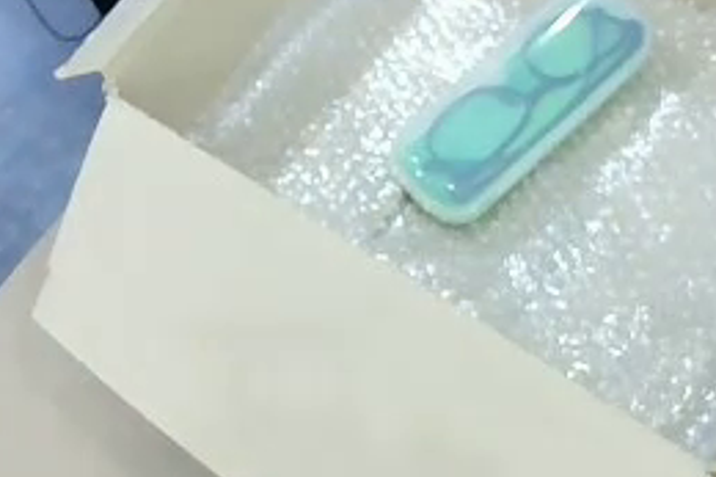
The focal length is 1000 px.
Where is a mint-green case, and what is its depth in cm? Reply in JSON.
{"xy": [576, 53], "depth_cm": 52.1}
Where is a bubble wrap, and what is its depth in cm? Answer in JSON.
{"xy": [670, 257], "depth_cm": 48.9}
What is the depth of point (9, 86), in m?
1.808
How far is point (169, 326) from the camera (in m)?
0.466
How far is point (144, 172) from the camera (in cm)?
47.4
